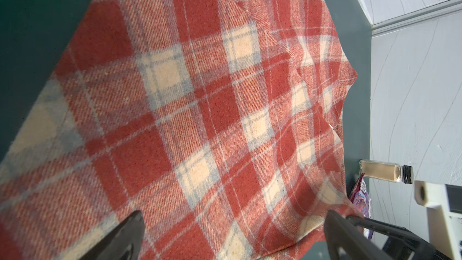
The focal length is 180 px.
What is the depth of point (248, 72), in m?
0.215
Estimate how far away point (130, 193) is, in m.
0.138
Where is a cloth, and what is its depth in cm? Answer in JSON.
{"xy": [184, 121], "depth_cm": 16.5}
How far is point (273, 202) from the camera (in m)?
0.245
